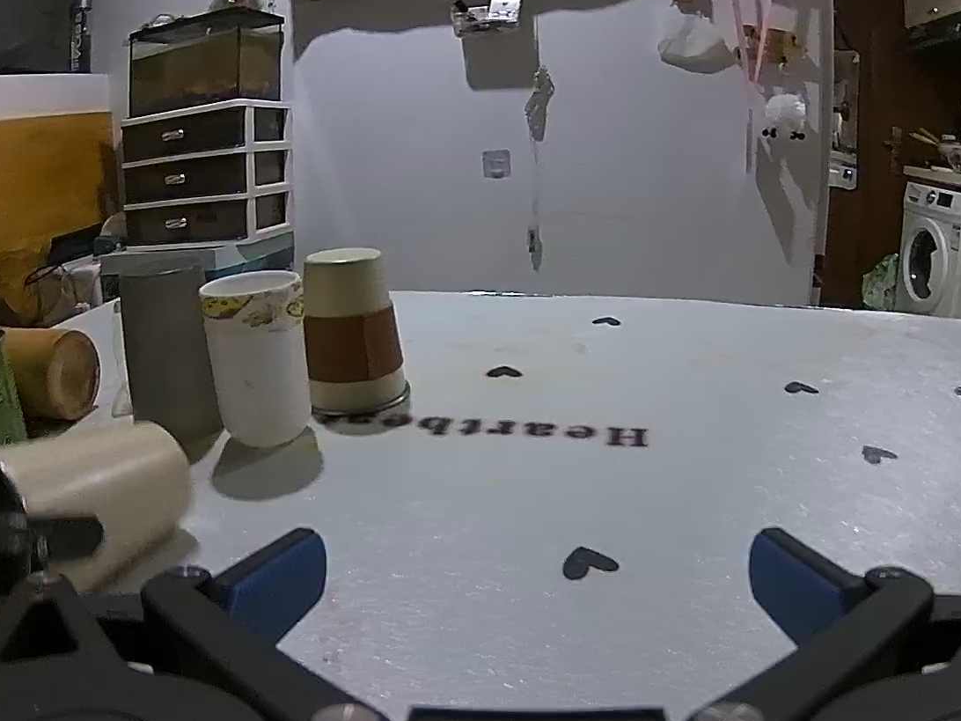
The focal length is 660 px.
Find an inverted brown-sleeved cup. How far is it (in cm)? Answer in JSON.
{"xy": [354, 334], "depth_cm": 42.9}
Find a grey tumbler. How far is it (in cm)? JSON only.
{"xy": [169, 347], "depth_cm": 37.8}
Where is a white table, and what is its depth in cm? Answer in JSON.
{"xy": [706, 395], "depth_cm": 47.7}
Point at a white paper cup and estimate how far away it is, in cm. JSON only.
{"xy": [257, 356], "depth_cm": 35.9}
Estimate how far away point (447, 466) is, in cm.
37.5
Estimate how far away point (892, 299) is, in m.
3.013
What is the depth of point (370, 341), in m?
0.435
